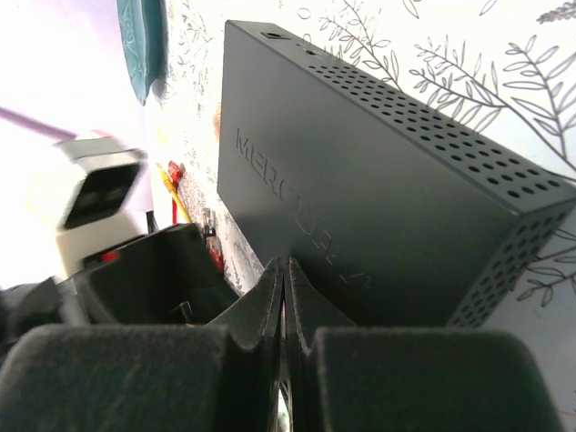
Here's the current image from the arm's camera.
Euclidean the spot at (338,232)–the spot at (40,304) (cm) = 20.0
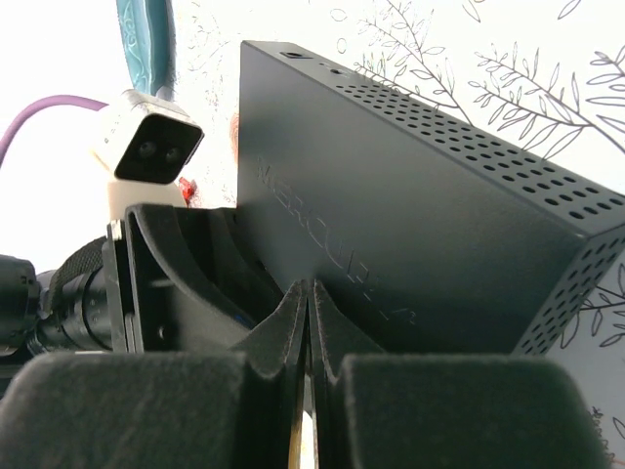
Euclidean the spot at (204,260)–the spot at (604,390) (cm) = 17.3
